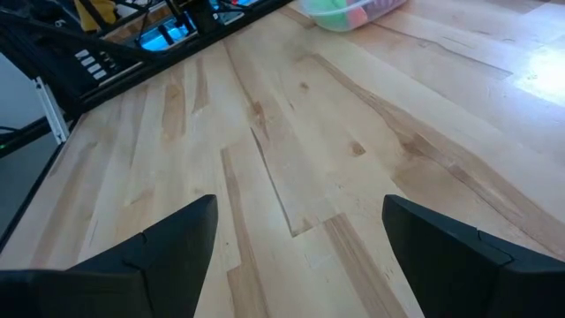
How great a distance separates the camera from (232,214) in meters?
0.264

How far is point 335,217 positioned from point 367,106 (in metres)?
0.134

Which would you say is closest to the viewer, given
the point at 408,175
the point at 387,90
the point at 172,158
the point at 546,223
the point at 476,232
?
the point at 476,232

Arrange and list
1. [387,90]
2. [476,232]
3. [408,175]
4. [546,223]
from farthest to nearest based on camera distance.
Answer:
[387,90], [408,175], [546,223], [476,232]

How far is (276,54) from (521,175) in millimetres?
381

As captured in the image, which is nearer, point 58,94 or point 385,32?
point 385,32

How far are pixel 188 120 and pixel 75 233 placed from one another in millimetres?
204

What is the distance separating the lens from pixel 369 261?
0.187 metres

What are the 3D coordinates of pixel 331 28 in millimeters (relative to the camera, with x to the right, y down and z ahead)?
(77, -203, 443)

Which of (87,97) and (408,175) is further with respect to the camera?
(87,97)

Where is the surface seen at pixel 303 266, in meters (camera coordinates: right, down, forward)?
(0.015, 0.075, 0.203)

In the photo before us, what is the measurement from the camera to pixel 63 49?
61.9cm

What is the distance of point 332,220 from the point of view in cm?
21.9

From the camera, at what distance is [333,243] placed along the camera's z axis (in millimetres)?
206

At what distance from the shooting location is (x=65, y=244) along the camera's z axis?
331mm

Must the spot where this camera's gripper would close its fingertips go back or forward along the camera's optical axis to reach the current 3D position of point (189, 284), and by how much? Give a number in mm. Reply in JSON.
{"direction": "back", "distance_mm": 35}

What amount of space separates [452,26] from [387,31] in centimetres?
7.8

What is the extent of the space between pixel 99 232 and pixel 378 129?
32.1 cm

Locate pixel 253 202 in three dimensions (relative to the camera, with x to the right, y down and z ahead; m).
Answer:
(-0.026, 0.039, 0.264)

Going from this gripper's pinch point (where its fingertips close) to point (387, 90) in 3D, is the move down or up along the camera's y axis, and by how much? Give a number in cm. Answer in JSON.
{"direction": "up", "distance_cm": 9.1}

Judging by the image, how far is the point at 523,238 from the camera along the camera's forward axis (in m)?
0.163

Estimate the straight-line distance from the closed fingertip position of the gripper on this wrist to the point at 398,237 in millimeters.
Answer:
33

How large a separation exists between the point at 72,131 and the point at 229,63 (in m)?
0.378

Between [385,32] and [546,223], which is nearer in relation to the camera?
[546,223]

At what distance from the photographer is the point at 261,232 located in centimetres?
23.7

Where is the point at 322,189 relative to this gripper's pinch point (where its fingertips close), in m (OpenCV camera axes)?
(0.024, 0.006, 0.135)

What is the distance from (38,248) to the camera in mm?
347
